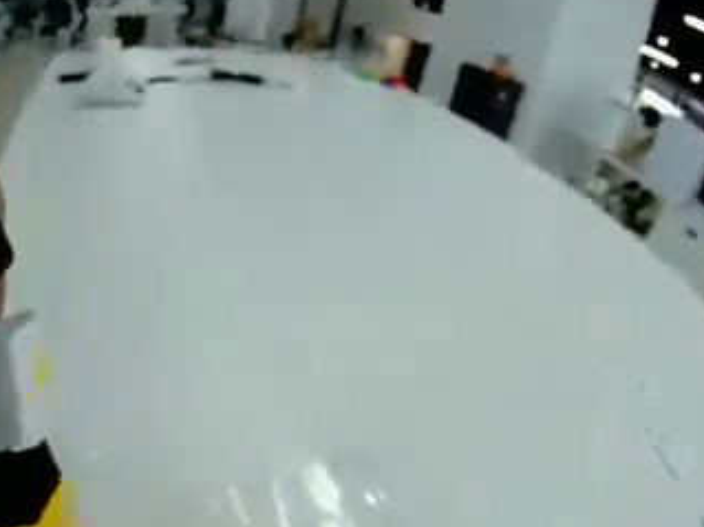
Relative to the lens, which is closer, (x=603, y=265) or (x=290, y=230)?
(x=290, y=230)

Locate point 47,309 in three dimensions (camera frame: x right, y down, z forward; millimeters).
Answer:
(-215, 28, 279)

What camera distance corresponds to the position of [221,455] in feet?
0.784

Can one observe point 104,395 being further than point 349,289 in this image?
No

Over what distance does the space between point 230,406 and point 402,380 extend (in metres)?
0.128

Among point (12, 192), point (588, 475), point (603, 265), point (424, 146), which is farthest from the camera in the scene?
point (424, 146)

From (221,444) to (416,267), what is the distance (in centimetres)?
27.2

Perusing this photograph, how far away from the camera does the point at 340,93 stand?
94.4cm

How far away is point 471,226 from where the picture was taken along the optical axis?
579mm

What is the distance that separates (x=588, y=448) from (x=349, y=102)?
762 mm

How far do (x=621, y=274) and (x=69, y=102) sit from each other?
0.897 meters

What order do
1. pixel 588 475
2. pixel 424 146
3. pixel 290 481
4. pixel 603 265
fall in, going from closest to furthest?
pixel 290 481
pixel 588 475
pixel 603 265
pixel 424 146

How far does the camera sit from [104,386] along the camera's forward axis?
248 millimetres

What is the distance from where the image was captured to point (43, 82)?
0.666 metres

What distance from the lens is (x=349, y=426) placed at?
0.927 ft

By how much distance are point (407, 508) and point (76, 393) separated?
213 millimetres

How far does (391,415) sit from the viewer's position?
301 mm

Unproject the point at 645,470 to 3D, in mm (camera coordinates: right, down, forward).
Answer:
(273, 170, 326)

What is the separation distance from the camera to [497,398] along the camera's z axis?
0.344 m

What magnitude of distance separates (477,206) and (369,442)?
0.446 meters

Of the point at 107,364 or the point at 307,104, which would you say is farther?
the point at 307,104

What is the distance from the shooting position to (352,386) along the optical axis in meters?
0.310

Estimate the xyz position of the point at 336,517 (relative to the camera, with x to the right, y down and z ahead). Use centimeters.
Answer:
(-0.5, 13.9, 22.9)
